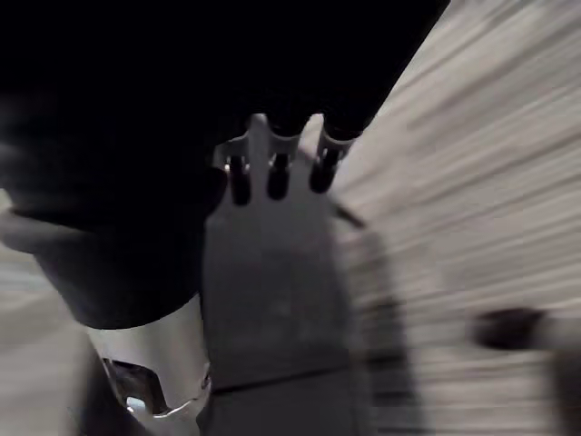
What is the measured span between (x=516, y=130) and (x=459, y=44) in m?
0.277

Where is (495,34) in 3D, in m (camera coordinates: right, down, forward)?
(0.474, -0.429, 0.599)

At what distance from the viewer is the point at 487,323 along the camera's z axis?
497 mm

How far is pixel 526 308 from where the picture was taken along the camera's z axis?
46.4cm

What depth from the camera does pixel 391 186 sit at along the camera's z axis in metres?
0.691

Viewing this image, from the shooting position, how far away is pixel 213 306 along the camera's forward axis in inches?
10.79

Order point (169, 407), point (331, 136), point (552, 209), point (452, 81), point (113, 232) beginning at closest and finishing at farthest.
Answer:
1. point (113, 232)
2. point (169, 407)
3. point (331, 136)
4. point (552, 209)
5. point (452, 81)

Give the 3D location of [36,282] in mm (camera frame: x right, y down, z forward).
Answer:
(-162, 36, 182)

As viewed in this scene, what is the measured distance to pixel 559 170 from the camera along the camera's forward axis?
473mm

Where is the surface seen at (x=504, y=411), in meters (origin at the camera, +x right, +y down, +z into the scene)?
(0.374, 0.307, 0.454)

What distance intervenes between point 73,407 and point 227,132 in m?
0.215

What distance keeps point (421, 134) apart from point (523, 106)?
7.53 inches

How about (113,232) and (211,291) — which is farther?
(211,291)

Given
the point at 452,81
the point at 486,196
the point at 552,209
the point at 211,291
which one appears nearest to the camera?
the point at 211,291

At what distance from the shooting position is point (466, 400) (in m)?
0.495

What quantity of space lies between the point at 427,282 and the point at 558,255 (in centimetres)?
21.4

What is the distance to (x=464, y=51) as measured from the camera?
64.1 centimetres

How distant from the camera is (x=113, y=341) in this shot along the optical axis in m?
0.071

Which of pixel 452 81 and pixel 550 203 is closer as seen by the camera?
pixel 550 203

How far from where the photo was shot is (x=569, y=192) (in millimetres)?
457

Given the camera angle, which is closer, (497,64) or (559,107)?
(559,107)

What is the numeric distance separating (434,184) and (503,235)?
17.1 cm

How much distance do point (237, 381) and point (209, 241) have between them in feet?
0.465
